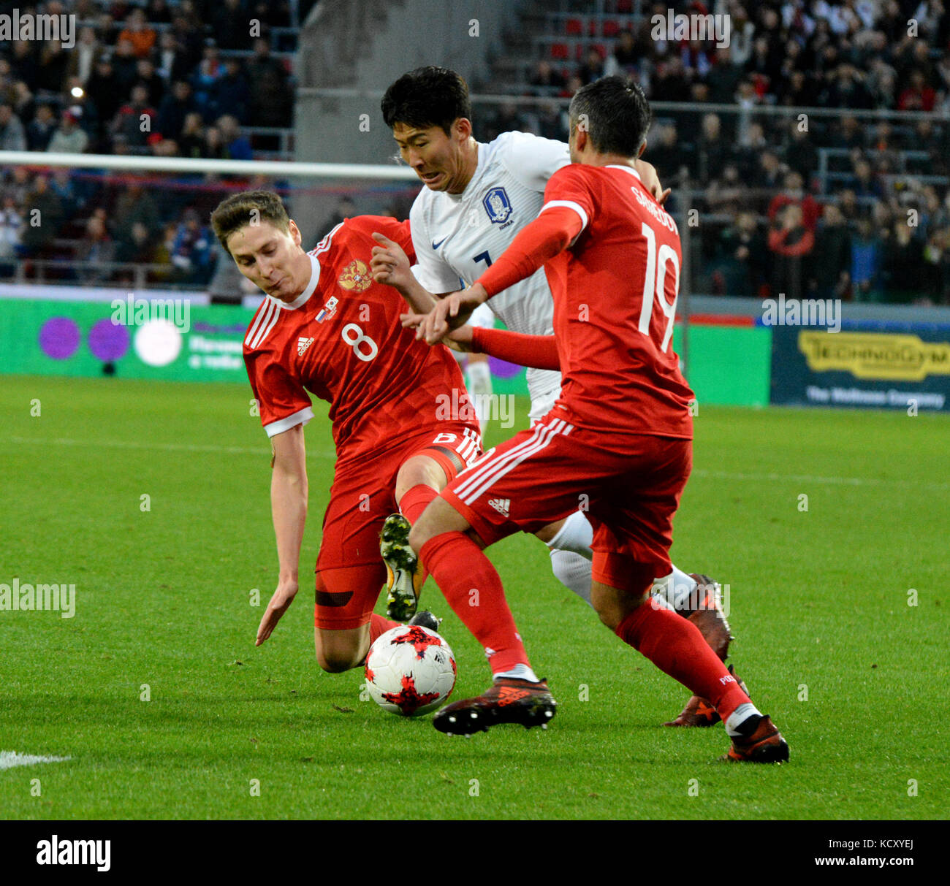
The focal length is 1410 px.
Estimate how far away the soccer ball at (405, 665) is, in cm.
455.9
